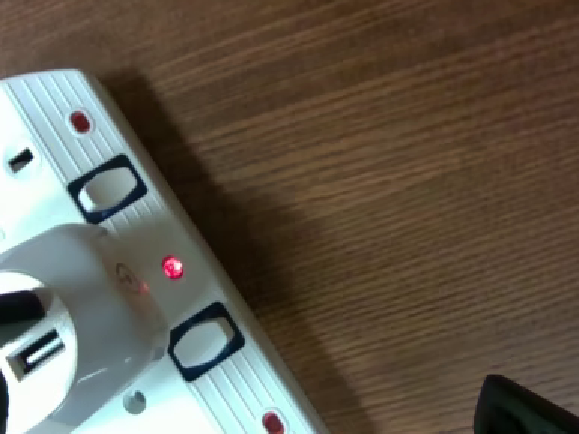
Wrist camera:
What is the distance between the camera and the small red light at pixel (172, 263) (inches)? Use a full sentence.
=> The range from the camera to the small red light at pixel (172, 263) is 5.8 inches.
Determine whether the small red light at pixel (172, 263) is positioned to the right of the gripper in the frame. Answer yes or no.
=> No.
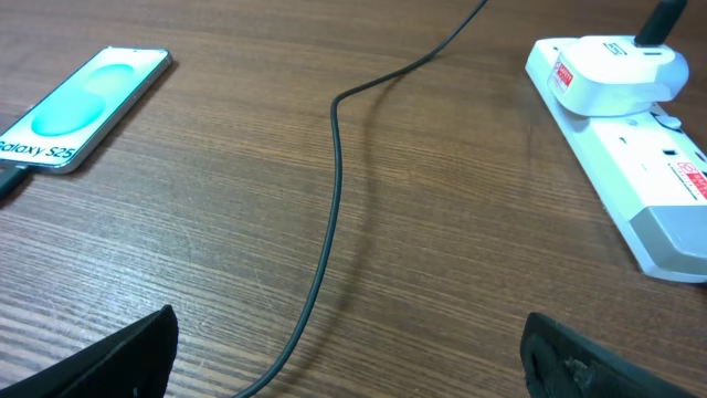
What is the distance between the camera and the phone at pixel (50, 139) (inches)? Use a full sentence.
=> The range from the camera to the phone at pixel (50, 139) is 9.5 inches.
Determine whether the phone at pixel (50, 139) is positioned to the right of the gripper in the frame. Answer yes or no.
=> No.
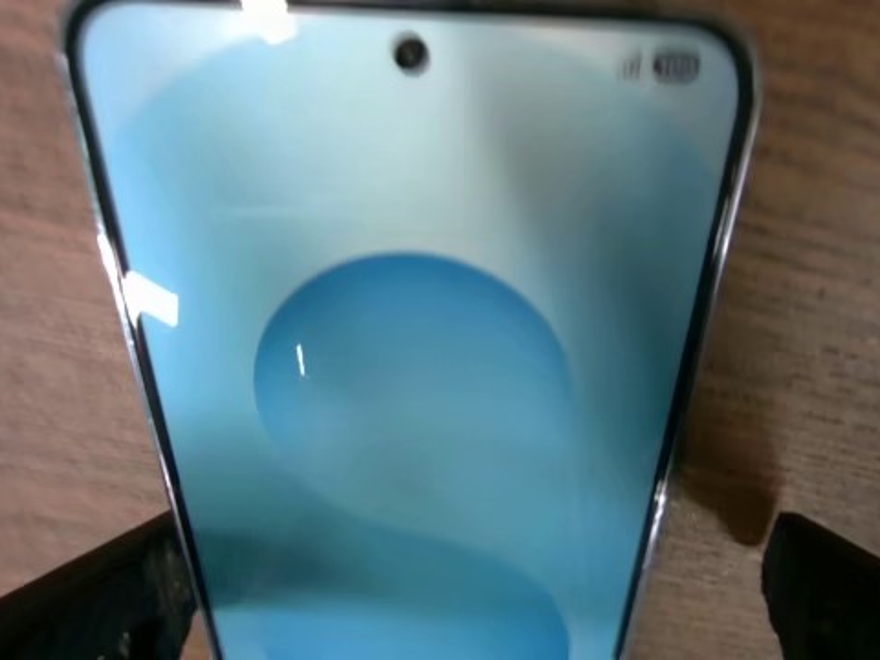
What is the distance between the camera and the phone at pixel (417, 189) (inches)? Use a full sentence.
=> The range from the camera to the phone at pixel (417, 189) is 2.7 inches.
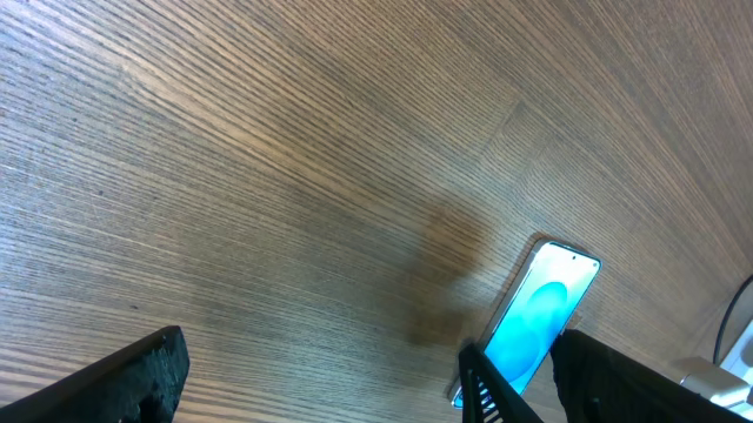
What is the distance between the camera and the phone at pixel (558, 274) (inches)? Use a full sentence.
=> The range from the camera to the phone at pixel (558, 274) is 10.9 inches.
